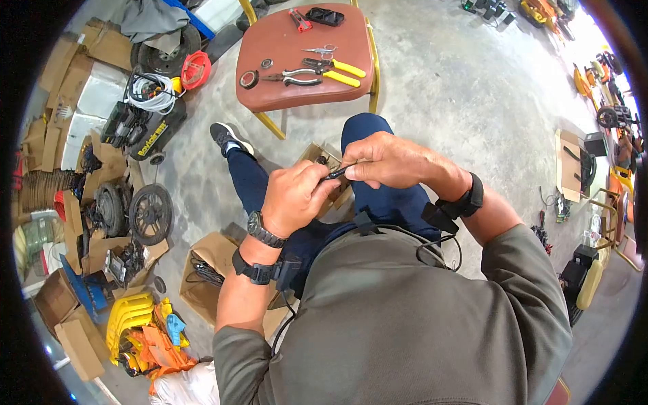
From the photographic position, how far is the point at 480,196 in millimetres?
236

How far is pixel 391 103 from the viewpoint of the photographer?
0.849 metres

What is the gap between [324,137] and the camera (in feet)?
2.977

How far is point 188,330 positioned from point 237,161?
141.1 centimetres

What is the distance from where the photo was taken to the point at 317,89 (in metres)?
0.463

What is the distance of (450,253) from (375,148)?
87.1 cm

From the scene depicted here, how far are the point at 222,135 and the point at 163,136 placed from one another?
0.503 meters

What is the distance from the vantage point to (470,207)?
0.252 metres

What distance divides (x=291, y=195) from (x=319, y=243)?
0.885ft

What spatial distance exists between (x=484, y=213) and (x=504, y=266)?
0.086 m

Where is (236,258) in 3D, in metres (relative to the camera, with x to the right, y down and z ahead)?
(-0.140, 0.089, 0.306)

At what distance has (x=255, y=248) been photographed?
0.301 m

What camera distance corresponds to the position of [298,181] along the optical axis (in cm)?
26.1

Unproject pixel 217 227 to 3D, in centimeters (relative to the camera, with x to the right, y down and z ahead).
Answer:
(-56.5, 13.0, 100.2)

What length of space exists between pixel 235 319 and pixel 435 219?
1.169 ft

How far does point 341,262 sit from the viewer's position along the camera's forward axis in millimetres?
336

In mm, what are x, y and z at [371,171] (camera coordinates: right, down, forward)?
(62, -40, 268)

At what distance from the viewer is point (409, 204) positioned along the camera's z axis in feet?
1.442
